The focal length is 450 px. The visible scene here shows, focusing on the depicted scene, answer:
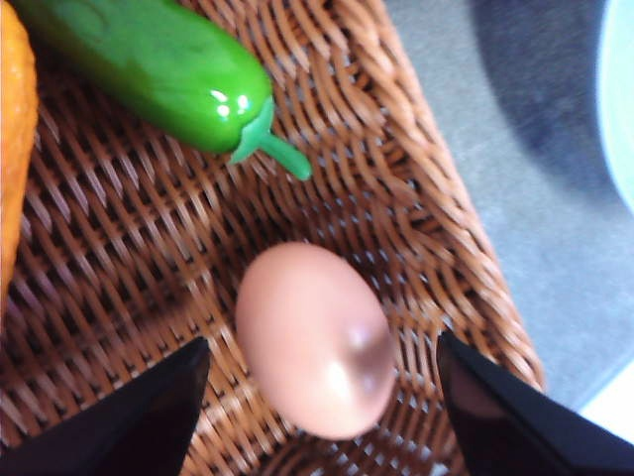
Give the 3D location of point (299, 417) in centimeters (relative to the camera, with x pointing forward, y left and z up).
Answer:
(12.7, 0.8, -5.1)

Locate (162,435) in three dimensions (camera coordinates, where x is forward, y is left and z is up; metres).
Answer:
(0.095, 0.035, -0.042)

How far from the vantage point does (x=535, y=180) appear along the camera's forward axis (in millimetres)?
223

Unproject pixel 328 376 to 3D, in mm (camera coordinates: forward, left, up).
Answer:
(123, 0, -38)

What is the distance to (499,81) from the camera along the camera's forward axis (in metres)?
0.213

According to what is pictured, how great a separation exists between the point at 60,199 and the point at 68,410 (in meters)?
0.063

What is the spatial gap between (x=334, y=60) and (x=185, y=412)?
0.317 feet

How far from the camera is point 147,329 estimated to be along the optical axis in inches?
5.65

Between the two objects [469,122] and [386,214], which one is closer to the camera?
[386,214]

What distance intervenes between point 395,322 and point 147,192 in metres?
0.091

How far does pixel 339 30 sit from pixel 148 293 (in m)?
0.097

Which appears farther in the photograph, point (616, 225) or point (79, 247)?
point (616, 225)

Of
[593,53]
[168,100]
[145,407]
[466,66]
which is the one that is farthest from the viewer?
[593,53]

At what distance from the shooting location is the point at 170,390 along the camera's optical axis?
97 millimetres

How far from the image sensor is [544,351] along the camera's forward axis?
227 mm

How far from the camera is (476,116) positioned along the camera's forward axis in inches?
8.21

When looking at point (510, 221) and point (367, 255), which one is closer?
point (367, 255)

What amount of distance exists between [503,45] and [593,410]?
19.5 cm

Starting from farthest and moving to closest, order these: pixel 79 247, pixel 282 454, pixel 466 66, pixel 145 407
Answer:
pixel 466 66 → pixel 282 454 → pixel 79 247 → pixel 145 407

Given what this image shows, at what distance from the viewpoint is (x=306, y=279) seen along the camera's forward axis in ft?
0.423

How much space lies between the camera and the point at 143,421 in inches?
3.39

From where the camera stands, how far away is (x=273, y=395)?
129 millimetres

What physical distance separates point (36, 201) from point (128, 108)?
4.0cm
